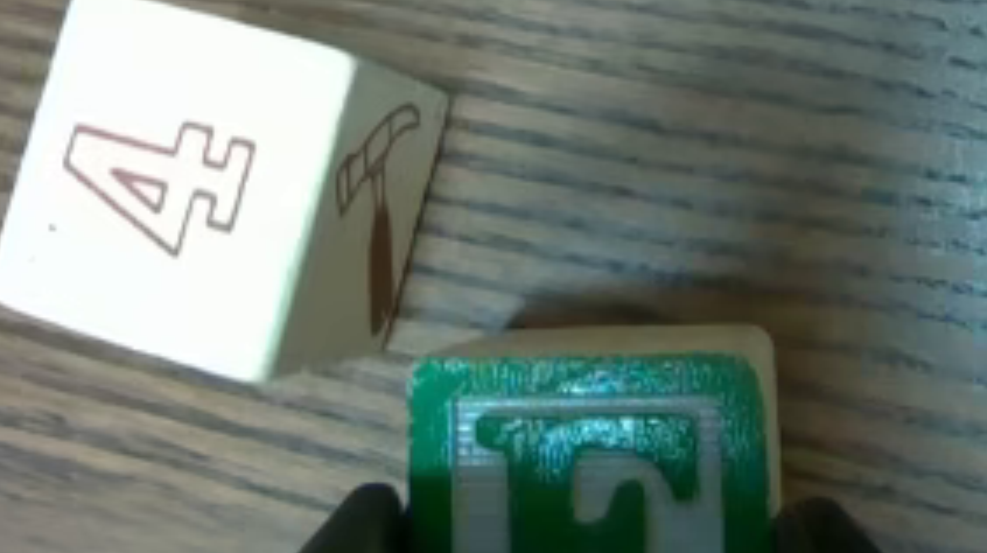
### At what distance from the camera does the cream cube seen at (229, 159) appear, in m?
0.101

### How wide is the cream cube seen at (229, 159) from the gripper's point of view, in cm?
3.8

